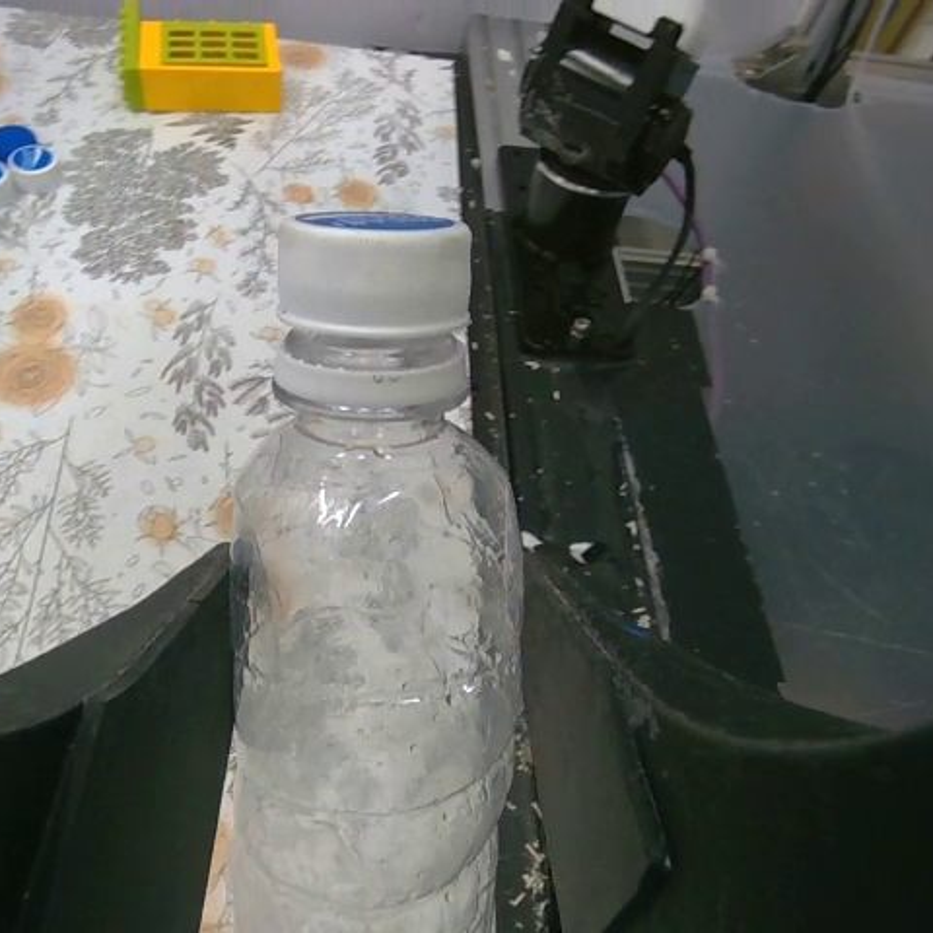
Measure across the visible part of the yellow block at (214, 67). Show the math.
True size ≈ 9.5 cm
Endpoints: (140, 67), (280, 67)
Apparent size = 280 − 140 = 140 px
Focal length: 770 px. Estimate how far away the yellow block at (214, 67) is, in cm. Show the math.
Depth = focal length × true size ÷ apparent size = 770 × 9.5 ÷ 140 = 52.2 cm
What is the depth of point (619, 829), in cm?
7.8
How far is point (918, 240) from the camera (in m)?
0.563
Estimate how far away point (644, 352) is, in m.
0.460
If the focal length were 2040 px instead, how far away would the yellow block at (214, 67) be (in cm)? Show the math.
Depth = focal length × true size ÷ apparent size = 2040 × 9.5 ÷ 140 = 138.4 cm
